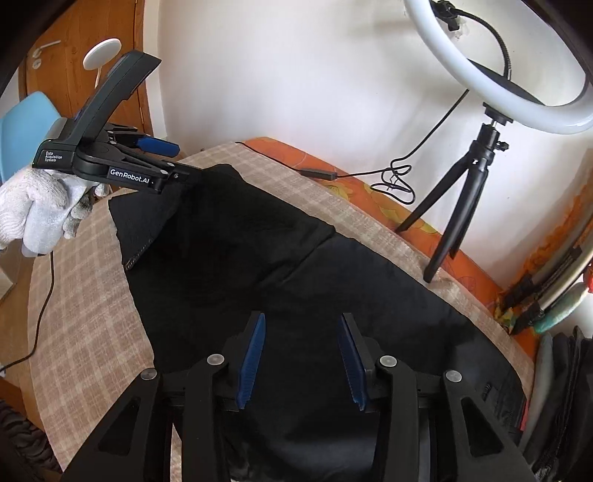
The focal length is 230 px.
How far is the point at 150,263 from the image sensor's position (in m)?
0.24

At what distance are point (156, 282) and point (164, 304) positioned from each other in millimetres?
32

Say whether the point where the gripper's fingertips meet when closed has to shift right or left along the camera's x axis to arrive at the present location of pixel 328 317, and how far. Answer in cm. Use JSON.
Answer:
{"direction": "right", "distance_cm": 2.8}

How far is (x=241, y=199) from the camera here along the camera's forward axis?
0.26m

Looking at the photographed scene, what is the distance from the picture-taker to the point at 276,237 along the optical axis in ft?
0.87

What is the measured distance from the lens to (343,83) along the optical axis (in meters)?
0.32

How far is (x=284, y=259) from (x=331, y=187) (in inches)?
7.76

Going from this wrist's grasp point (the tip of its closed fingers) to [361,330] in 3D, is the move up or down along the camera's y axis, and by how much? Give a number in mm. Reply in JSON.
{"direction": "down", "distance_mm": 32}

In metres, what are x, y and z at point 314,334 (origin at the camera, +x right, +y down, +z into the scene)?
(0.015, 0.070, 0.202)

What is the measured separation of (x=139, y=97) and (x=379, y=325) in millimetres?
1729

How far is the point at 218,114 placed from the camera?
0.67m

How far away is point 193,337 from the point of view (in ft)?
0.61

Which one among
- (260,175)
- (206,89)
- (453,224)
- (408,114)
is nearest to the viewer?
(453,224)

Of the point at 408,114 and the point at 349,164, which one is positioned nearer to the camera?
the point at 408,114

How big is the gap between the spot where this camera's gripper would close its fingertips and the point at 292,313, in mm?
87

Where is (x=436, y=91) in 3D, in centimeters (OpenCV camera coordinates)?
(19.6, -23.9, 21.6)

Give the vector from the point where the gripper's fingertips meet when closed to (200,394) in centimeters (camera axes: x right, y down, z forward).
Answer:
(-3.2, 0.6, -7.2)

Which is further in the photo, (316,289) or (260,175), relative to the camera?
(260,175)

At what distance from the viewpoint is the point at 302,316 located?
213 millimetres

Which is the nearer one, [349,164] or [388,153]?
[388,153]

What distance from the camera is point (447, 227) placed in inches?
9.01

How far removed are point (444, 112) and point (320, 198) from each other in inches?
9.49

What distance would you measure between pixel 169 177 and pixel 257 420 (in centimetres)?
22.2

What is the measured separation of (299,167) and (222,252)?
261 millimetres

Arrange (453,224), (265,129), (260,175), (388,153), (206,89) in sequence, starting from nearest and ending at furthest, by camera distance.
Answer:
(453,224), (388,153), (260,175), (265,129), (206,89)

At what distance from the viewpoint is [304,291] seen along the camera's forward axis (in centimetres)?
23.1

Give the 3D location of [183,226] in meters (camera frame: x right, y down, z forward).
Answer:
(-0.145, -0.040, 0.260)
